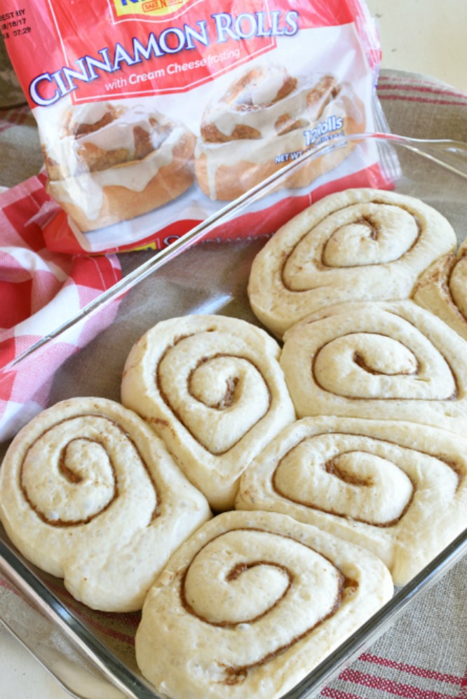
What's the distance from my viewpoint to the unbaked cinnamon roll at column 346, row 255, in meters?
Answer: 0.506 m.
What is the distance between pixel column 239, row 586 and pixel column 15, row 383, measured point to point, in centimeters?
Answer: 13.0 cm.
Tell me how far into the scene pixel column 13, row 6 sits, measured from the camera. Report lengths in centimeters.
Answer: 49.0 cm.
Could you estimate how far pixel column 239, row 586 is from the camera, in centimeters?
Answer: 40.5 cm.
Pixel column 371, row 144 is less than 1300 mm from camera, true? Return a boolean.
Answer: True
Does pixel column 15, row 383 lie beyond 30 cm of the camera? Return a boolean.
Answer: True
